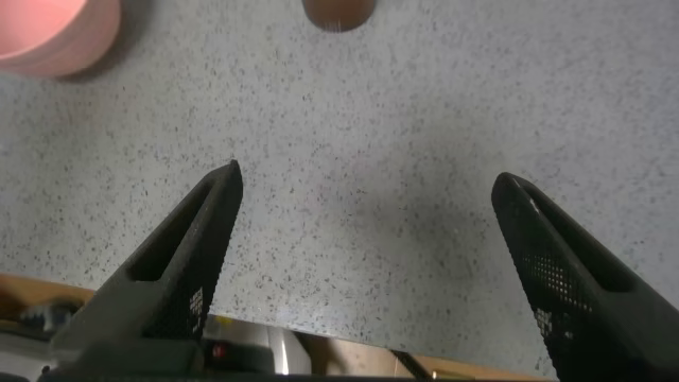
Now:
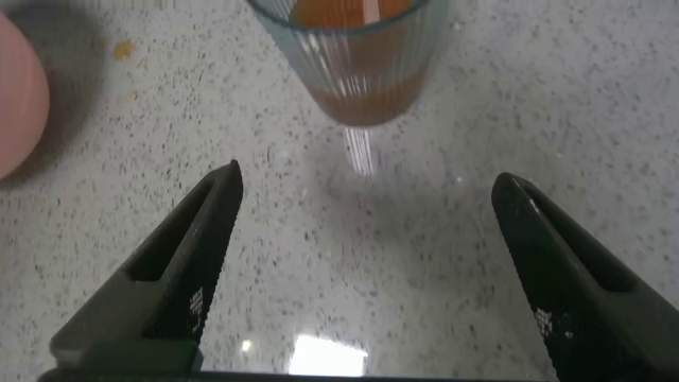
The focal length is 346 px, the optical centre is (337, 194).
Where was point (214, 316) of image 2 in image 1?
hidden
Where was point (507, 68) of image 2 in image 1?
out of view
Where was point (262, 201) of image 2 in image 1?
[269, 80]
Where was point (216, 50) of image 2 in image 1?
out of view
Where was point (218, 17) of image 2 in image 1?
out of view
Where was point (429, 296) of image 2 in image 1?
[402, 151]
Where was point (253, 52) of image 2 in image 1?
out of view
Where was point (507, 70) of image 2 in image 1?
out of view
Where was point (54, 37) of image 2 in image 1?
out of view
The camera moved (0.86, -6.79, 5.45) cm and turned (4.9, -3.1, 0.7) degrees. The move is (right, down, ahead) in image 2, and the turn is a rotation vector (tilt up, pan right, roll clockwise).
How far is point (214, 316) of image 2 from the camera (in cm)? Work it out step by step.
In image 1: hidden, so can't triangulate
Depth by eye ≈ 20.9 cm
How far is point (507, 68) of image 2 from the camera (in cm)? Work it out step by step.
In image 1: out of view, so can't triangulate
Depth by eye ≈ 20.9 cm
